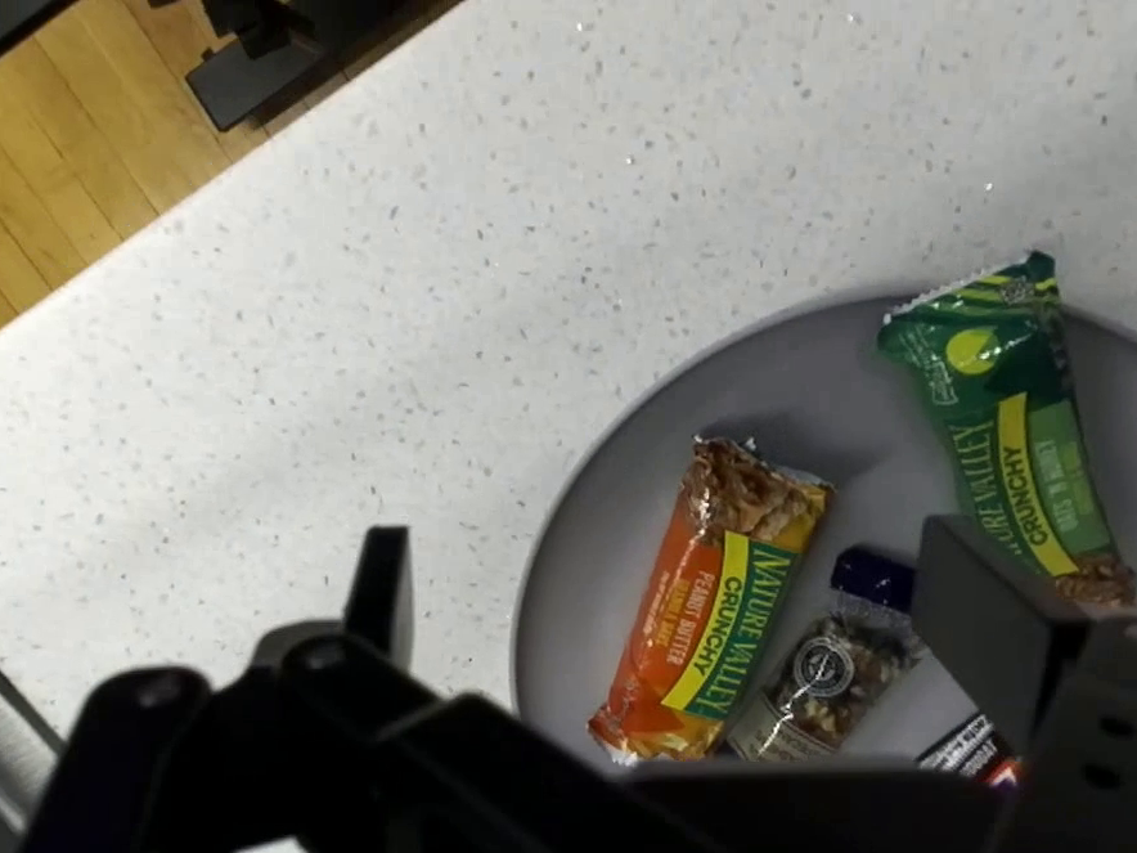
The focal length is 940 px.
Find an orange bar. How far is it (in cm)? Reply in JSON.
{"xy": [684, 618], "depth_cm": 31.4}
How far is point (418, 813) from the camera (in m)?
0.090
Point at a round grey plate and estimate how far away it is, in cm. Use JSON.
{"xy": [569, 566], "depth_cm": 33.0}
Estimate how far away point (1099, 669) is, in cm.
10.3
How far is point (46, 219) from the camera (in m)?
1.187
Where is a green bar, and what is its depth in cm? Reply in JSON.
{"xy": [994, 399], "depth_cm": 27.9}
